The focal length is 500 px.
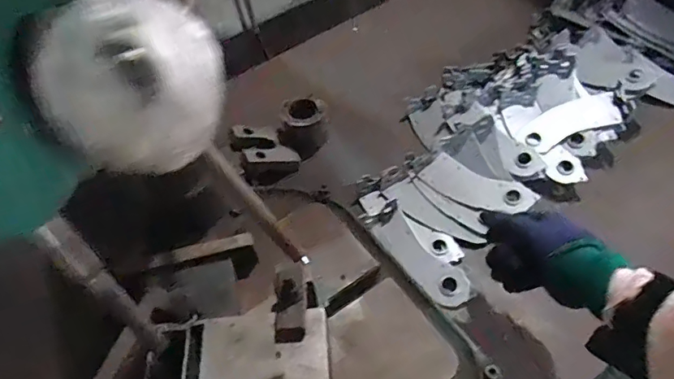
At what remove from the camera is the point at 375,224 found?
2.429ft

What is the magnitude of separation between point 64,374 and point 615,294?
0.682 m

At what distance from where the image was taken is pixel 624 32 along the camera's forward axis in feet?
2.987

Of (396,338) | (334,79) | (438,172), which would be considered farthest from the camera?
(334,79)

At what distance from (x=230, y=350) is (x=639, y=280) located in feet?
1.281

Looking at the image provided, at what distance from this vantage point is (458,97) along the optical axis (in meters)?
0.842

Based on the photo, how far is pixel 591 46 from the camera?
856 millimetres

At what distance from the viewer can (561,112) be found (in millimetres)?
802

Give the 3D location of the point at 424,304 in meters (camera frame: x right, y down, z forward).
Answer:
(0.108, 0.142, 0.613)

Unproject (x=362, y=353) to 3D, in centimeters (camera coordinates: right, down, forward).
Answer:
(3.0, 18.9, 57.2)

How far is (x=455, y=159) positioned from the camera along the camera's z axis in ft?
2.607

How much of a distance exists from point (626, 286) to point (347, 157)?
1.639ft

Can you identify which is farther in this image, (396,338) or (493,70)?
(493,70)

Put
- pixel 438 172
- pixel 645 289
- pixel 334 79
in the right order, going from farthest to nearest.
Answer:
pixel 334 79 → pixel 438 172 → pixel 645 289

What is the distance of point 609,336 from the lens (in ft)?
1.520

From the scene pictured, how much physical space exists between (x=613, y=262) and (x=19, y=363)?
728 millimetres

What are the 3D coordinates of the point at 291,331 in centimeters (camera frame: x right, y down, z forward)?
(-4.6, 14.5, 50.6)

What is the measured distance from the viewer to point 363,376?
1.838 ft

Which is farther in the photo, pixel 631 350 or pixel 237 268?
pixel 237 268

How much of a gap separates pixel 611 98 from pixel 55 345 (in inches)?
35.57

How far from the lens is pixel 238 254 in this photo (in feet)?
2.066

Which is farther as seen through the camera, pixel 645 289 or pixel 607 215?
pixel 607 215

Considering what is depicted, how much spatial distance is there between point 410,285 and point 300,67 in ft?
1.499
